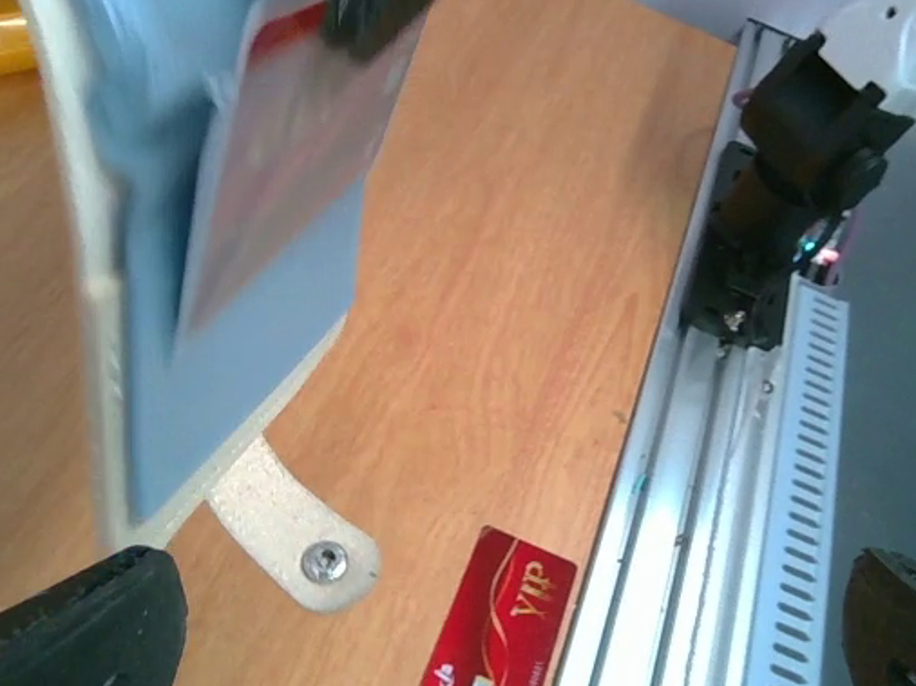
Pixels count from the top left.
If only the right half of the picture were blacked out, would the thin card at (303, 109) be mostly blacked out too? Answer: No
With y measured downward from the top of the image, whose center has the lower y number, the red card at (487, 668) or the thin card at (303, 109)? Answer: The thin card
If the wrist rolled 180 degrees so the camera is upside down, would the thin card at (303, 109) show up to the left or right of the red card at (487, 668)? Answer: Right
